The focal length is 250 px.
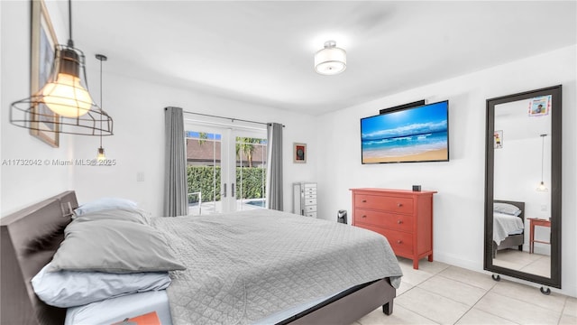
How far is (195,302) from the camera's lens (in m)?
1.15

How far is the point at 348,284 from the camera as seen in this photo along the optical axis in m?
1.72

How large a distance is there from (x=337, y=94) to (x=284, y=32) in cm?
199

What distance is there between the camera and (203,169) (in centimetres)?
410

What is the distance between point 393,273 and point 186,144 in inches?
130

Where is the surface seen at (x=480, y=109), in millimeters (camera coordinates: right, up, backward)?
(2423, 667, -3170)

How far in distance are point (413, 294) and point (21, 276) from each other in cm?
289

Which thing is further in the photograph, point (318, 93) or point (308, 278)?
point (318, 93)

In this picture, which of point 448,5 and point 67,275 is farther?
point 448,5

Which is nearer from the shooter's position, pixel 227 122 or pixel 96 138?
pixel 96 138

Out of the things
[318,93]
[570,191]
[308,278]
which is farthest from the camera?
[318,93]

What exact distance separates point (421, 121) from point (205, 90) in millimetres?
3250

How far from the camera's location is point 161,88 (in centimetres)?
362

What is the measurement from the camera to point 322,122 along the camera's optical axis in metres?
5.45

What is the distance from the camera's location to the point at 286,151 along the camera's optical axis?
16.6 feet

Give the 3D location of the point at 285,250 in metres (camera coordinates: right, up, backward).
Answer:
(-0.02, -0.59, -1.69)

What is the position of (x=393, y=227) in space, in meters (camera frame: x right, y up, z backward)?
(1.46, -0.91, -3.47)

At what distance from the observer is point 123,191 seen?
3295mm

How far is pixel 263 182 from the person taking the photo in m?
4.86

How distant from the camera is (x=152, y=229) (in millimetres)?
1392

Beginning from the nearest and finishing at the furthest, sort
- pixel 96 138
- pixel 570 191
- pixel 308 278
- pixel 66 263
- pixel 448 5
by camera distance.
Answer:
1. pixel 66 263
2. pixel 308 278
3. pixel 448 5
4. pixel 570 191
5. pixel 96 138

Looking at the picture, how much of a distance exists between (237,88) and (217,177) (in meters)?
1.53

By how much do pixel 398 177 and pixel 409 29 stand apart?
238cm
